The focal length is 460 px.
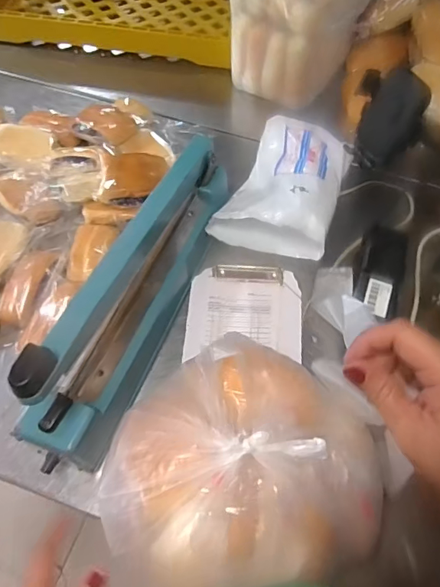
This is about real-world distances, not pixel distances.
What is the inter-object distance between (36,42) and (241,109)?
43.1 cm

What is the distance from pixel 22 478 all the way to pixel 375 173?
2.228 feet

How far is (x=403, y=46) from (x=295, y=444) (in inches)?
31.10

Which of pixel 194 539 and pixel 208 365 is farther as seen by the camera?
pixel 208 365

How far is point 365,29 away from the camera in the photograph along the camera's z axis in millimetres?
778

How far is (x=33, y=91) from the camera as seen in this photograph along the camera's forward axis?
0.84 m

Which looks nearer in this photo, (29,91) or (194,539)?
(194,539)

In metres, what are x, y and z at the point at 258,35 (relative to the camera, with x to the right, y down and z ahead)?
(0.066, -0.436, 0.736)

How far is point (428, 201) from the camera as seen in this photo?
29.74 inches

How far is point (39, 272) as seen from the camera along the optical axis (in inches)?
25.19

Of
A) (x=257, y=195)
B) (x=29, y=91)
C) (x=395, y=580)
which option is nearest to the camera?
(x=395, y=580)

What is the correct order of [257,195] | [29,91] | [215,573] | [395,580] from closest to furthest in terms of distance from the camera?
[215,573]
[395,580]
[257,195]
[29,91]

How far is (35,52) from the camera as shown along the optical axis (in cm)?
90.2

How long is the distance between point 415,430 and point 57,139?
70.4 centimetres

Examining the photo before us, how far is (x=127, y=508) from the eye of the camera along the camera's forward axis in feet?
1.24

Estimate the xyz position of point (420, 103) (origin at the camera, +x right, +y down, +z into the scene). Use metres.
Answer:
(0.214, -0.203, 0.458)

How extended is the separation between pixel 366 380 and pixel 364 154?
35.4 centimetres

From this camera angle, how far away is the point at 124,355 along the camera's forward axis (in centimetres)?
56.0

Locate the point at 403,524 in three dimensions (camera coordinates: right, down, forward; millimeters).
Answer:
(202, 250, 516)

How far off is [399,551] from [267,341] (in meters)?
0.27

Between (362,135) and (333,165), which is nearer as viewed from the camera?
(362,135)

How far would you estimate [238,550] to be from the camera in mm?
353

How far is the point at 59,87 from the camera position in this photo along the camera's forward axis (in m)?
0.84
